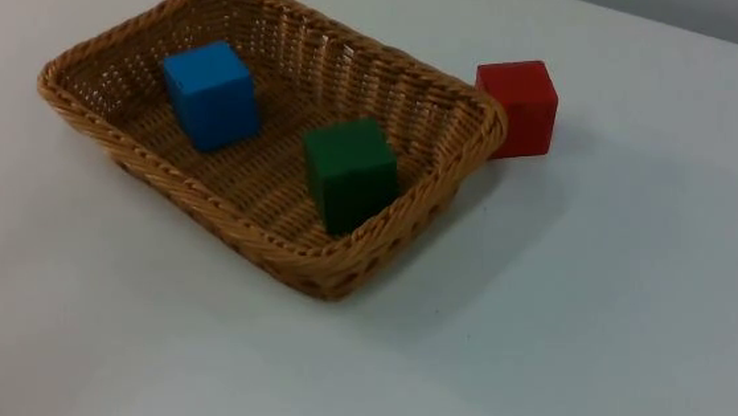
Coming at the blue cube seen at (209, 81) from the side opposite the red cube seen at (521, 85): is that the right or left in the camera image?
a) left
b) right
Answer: a) left
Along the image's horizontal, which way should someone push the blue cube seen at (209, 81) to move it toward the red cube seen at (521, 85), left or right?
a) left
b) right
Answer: b) right
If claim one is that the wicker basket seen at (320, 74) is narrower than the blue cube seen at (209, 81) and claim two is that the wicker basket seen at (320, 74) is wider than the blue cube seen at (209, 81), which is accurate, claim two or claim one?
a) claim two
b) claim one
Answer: a) claim two
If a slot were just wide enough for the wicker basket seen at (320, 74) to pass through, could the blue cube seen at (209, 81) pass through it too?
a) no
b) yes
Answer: b) yes
